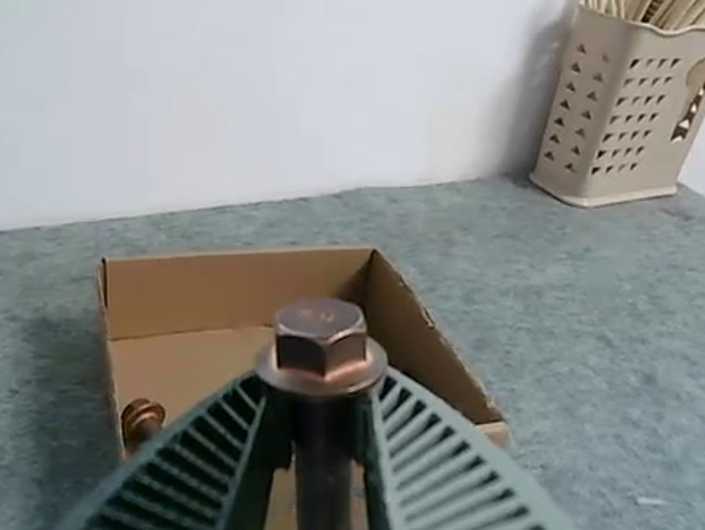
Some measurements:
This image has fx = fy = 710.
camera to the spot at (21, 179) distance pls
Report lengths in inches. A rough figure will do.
Around 18 in
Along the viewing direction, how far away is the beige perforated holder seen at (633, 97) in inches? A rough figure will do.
Around 23 in
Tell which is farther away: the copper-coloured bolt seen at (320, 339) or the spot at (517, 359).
The spot at (517, 359)
